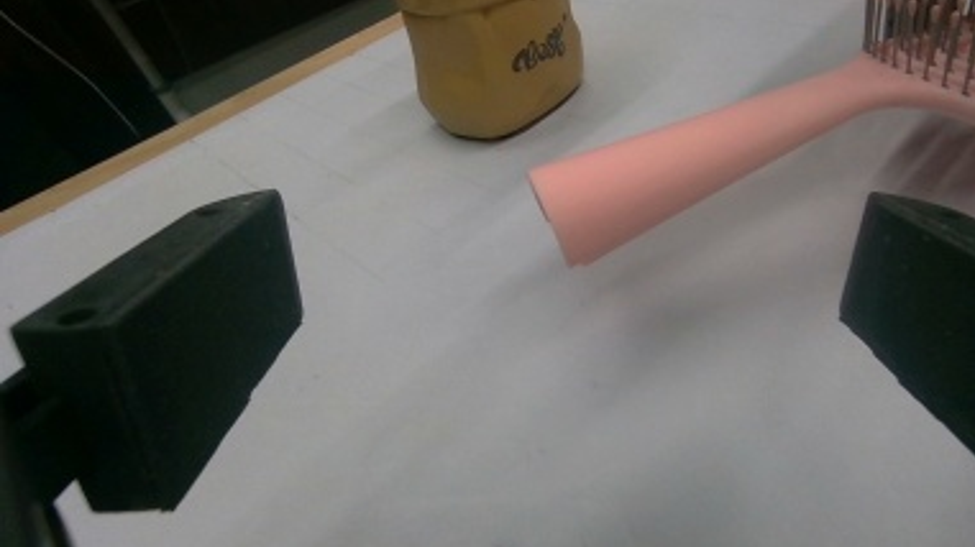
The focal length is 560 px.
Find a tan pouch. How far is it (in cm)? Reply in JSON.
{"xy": [487, 19], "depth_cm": 22.7}
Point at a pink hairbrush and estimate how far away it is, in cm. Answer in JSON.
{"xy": [973, 34], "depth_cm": 15.3}
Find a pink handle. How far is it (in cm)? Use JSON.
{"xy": [615, 187], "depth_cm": 13.7}
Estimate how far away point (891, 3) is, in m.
0.16
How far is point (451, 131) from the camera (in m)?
0.27
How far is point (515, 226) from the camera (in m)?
0.21
